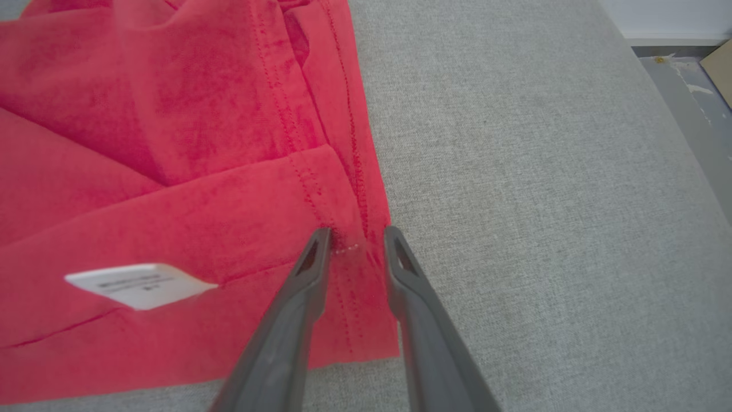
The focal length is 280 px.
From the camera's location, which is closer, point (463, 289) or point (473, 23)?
point (463, 289)

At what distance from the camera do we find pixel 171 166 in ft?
0.441

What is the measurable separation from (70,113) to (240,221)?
11.2cm

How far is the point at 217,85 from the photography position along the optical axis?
0.144 metres

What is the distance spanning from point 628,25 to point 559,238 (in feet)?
2.555

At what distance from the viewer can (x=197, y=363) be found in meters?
0.117

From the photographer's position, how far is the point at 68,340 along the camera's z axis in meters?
0.113

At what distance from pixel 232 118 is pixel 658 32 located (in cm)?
96.5

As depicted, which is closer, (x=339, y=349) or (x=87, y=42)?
(x=339, y=349)

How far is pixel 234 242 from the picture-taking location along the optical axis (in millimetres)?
125

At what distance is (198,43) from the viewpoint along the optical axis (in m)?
0.143

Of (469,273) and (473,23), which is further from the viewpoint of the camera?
(473,23)

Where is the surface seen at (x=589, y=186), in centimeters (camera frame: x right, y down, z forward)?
(12.6, -2.3, 15.5)

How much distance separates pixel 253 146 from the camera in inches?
5.60

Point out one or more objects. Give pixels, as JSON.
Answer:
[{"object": "floor", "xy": [697, 97]}]

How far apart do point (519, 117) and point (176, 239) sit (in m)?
0.190

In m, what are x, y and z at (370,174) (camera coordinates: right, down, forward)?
(0.002, -0.028, 0.147)

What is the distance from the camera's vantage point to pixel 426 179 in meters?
0.143
